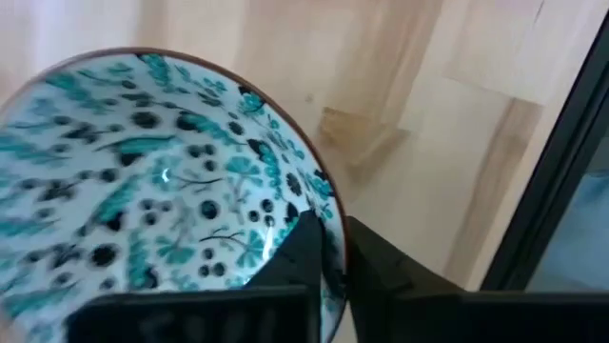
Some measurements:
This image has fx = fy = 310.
Depth to point (442, 57), please.
[A] 13.5 centimetres
[B] 9.2 centimetres
A
In this picture, how far from the camera is point (28, 242)?
[A] 14.7 centimetres
[B] 10.3 centimetres
[C] 7.3 centimetres
[D] 5.1 centimetres
B
How far is point (28, 242) from point (586, 152)?
[A] 23.2 centimetres
[B] 33.0 centimetres
A
Looking at this photo, what's the depth of point (82, 121)?
[A] 5.7 centimetres
[B] 1.9 centimetres
[C] 9.9 centimetres
[D] 3.3 centimetres
C
